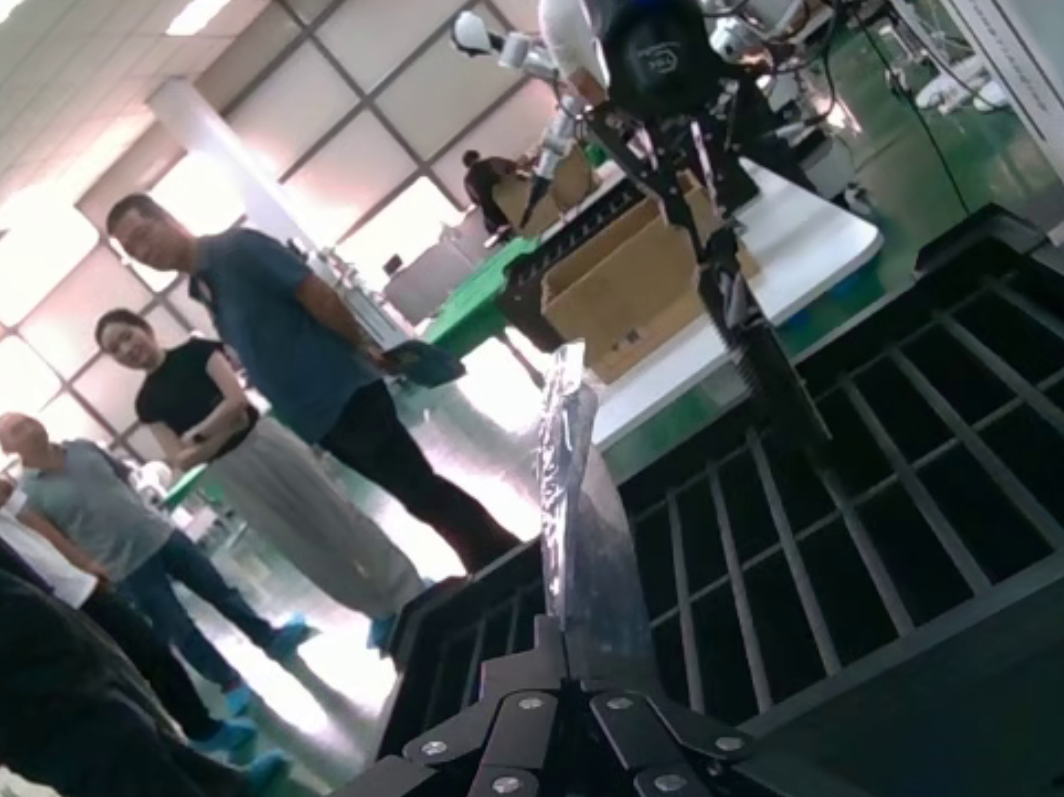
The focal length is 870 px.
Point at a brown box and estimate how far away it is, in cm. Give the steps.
Position in the image: (621, 294)
Edges: (567, 337), (690, 244)
Apparent size = sqrt((690 - 567)^2 + (337 - 244)^2) = 154 px
Physical size: about 23.0 cm
Depth = focal length * physical size / apparent size = 870 * 23.0 / 154 = 129.9 cm
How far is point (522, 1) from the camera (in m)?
6.371
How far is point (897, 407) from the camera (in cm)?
56.4
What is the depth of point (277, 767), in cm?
274.1
